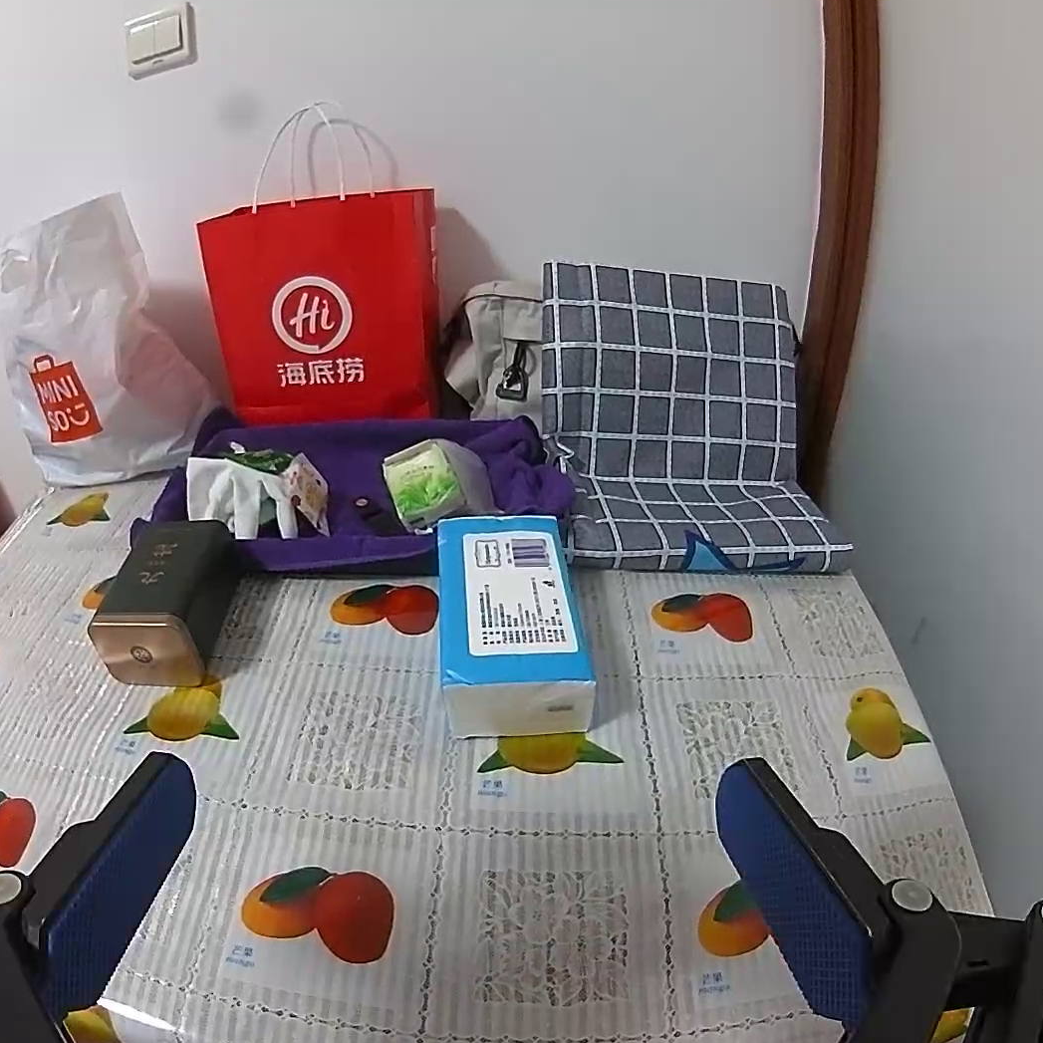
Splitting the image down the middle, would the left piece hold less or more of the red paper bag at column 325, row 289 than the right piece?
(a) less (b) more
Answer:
b
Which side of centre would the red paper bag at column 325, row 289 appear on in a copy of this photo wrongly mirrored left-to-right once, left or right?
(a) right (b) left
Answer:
a
